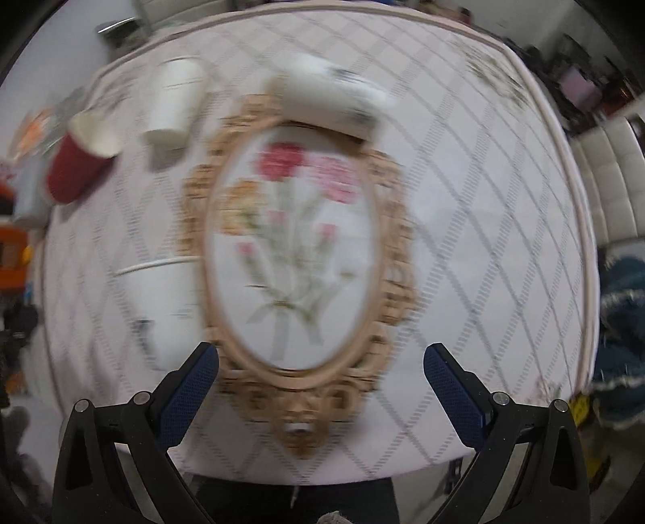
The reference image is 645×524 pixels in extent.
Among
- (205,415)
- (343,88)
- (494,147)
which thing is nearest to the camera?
(343,88)

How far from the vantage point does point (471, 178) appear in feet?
0.699

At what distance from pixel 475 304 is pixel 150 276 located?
0.274 metres

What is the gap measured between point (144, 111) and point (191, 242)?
8.87 inches

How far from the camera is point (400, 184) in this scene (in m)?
0.211

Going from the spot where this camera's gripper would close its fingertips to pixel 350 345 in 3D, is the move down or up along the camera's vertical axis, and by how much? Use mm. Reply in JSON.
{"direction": "down", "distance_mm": 24}

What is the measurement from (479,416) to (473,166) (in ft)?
0.832

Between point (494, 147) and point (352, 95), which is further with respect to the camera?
point (494, 147)

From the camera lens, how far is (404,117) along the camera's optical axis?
0.710ft

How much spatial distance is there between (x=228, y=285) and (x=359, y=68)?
287mm

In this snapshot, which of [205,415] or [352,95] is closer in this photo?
[352,95]

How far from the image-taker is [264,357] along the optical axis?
0.200 m

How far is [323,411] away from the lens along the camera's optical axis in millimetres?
197

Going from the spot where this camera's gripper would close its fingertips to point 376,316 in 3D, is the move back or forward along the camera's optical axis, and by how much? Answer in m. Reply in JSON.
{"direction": "forward", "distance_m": 0.074}

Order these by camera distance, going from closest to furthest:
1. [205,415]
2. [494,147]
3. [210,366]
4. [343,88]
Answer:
1. [210,366]
2. [343,88]
3. [205,415]
4. [494,147]

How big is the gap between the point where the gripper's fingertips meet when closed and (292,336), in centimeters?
7.8

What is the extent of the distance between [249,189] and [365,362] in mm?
183

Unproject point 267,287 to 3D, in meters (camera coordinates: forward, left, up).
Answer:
(0.204, 0.044, -0.012)

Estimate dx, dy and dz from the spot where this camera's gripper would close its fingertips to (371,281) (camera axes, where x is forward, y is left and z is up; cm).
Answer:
(7.6, -4.1, 3.0)

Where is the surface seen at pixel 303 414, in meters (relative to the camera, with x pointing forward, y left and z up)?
(0.197, 0.016, -0.126)

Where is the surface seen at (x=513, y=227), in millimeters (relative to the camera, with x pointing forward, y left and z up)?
(210, -213, 51)

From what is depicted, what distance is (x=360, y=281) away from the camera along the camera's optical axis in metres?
0.205

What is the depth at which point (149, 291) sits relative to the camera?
0.142 meters

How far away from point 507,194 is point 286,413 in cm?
32.5

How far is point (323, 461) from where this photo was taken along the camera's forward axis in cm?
19.3

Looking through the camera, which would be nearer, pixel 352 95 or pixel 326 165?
pixel 352 95

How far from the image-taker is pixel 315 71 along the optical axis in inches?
5.84
